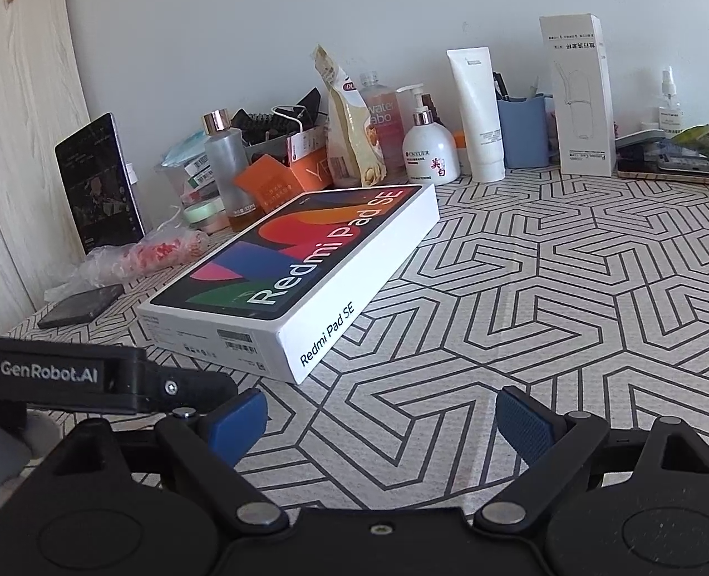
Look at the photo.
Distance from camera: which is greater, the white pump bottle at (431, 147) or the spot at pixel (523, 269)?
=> The white pump bottle at (431, 147)
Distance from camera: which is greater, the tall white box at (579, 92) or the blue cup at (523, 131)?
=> The blue cup
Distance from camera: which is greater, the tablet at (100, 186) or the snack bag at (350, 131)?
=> The tablet
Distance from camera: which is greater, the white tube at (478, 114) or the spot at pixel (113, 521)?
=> The white tube at (478, 114)
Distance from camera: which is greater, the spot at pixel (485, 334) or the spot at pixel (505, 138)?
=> The spot at pixel (505, 138)
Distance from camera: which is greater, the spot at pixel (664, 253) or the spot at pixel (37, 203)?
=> The spot at pixel (37, 203)
